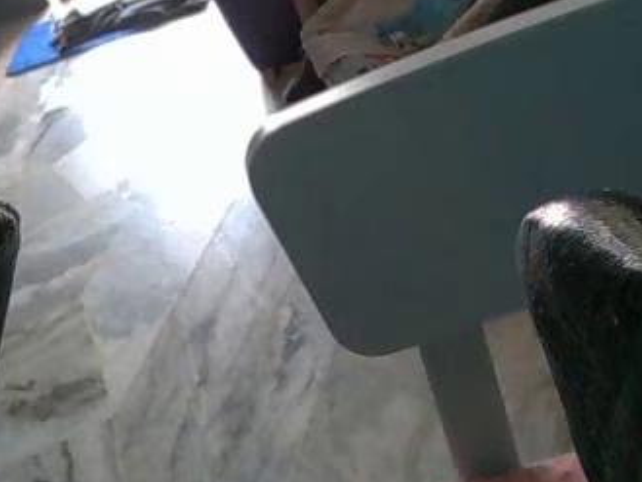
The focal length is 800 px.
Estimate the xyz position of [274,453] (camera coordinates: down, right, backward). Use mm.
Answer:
(294, -68, -1121)

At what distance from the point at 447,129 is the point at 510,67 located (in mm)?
51

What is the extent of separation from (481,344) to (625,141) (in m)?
0.172

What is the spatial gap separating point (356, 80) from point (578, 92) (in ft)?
0.438

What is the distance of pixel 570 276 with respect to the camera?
0.093 meters

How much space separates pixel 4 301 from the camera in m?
0.095

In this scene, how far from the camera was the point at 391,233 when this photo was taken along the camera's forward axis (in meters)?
0.523

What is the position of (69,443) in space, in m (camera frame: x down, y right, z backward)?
(0.318, -0.394, -1.220)

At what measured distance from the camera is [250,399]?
3.932 feet

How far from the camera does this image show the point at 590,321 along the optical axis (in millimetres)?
88

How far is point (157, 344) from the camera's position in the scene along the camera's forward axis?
1.332 metres

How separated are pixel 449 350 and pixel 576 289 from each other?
507mm

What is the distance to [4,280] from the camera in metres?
0.093

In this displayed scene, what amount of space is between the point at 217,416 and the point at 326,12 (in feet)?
2.664

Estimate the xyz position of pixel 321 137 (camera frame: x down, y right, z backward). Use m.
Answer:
(-0.064, -0.001, -0.489)

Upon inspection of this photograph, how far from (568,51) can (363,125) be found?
0.420 ft

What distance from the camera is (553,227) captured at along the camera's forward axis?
0.326ft

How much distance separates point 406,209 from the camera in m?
0.517
